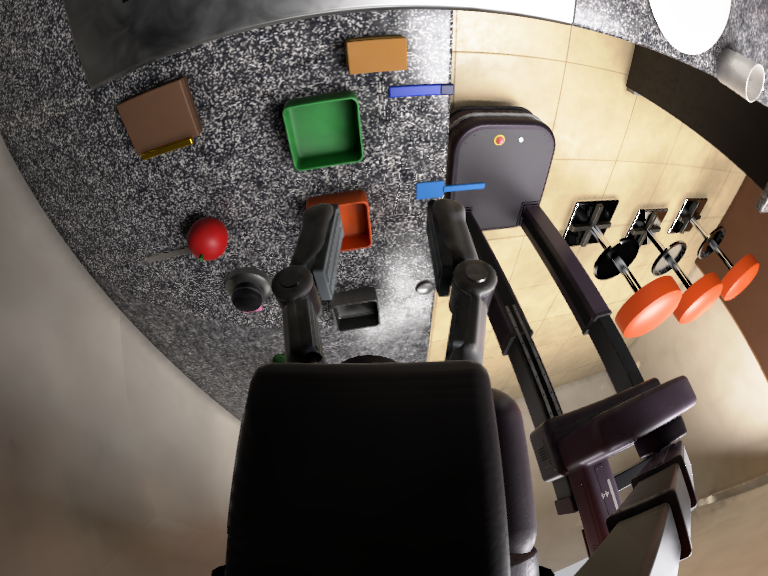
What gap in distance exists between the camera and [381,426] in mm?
36

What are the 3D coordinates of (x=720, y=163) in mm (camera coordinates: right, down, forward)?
(2757, -1020, 1630)

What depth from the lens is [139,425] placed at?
2.049 ft

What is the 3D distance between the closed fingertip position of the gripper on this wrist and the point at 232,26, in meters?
0.393

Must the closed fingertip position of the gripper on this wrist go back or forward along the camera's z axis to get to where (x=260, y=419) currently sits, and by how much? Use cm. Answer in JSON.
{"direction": "back", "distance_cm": 8.2}

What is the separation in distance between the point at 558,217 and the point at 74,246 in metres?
2.271

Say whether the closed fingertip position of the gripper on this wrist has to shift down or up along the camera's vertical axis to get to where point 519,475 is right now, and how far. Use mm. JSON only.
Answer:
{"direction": "down", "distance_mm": 51}

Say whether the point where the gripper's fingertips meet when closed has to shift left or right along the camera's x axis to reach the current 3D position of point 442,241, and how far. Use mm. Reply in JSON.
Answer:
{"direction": "right", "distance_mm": 18}

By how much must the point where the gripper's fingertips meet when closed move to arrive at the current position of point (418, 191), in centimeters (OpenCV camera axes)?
(5.9, -14.5, 43.6)

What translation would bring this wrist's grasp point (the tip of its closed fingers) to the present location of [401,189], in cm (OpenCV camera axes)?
(3.0, -14.7, 43.3)

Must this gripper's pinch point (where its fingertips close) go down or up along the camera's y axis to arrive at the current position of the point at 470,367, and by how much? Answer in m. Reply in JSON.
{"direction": "down", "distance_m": 0.029}

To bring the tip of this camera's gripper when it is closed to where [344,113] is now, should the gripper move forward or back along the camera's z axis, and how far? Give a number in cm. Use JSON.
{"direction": "forward", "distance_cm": 31.2}

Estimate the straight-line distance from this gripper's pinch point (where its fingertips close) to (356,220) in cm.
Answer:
47.8

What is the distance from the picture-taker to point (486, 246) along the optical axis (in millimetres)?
1256

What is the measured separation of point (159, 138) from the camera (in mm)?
370

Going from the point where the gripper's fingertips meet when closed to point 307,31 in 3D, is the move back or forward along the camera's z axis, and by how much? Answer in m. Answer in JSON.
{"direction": "forward", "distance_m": 0.214}

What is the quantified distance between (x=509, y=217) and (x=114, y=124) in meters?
1.510

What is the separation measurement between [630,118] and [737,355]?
3.064m

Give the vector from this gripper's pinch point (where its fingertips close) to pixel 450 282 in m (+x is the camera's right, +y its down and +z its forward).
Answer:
(0.021, 0.017, -0.016)

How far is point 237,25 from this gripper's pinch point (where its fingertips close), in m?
0.391
